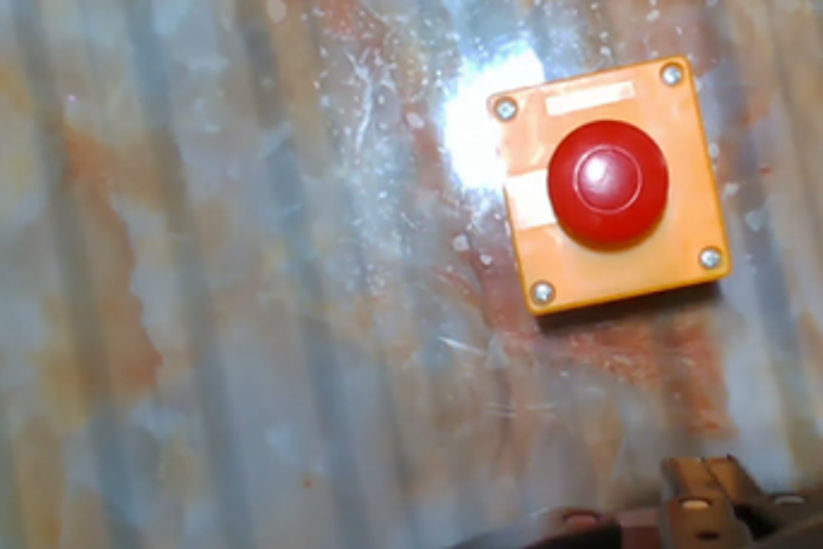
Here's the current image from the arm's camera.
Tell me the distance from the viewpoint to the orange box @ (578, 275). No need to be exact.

37 centimeters

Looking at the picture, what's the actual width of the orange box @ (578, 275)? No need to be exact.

7 centimeters

